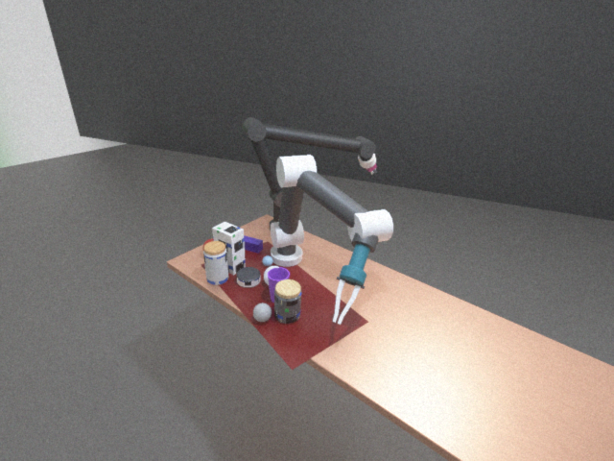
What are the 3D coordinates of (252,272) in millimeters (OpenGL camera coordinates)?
(-196, -151, -1244)

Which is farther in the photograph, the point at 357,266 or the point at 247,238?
the point at 247,238

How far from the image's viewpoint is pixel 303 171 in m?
1.094

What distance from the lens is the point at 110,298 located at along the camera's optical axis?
227.1 centimetres

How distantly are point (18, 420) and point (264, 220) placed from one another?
142.4 cm

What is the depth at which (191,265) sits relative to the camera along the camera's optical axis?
1320 millimetres

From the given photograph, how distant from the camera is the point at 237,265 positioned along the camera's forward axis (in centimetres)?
128.1

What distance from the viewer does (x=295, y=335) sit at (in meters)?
1.040

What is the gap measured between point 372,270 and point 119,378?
141.7cm

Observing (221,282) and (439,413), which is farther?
(221,282)

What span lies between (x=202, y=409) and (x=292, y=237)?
0.997 meters

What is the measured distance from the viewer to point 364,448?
152.4 centimetres

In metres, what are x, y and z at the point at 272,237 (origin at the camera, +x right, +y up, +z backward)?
(-0.132, -0.028, -1.339)

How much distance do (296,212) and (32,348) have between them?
5.814 ft

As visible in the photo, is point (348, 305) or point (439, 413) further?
point (348, 305)

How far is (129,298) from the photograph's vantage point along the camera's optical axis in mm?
2280

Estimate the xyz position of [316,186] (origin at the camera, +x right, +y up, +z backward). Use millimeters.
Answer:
(29, 137, -1082)

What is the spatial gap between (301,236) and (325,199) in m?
0.275

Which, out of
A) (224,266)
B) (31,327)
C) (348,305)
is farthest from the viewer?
(31,327)

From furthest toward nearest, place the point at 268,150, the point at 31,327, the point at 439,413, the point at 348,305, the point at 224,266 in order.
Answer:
the point at 31,327, the point at 268,150, the point at 224,266, the point at 348,305, the point at 439,413

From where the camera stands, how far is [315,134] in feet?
4.502

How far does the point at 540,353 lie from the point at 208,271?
3.529 feet

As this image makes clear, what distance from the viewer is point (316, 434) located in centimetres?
156.8
